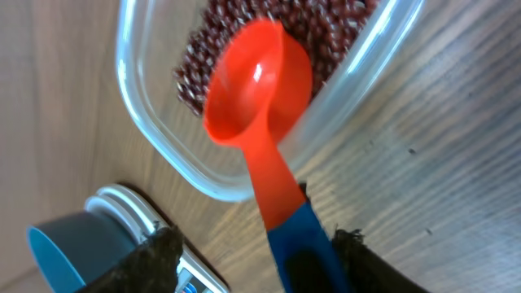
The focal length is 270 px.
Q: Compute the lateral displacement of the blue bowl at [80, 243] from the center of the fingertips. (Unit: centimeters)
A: 17.9 left
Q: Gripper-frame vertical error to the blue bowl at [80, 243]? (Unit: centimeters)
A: 12.7 down
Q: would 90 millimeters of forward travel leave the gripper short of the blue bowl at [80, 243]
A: Yes.
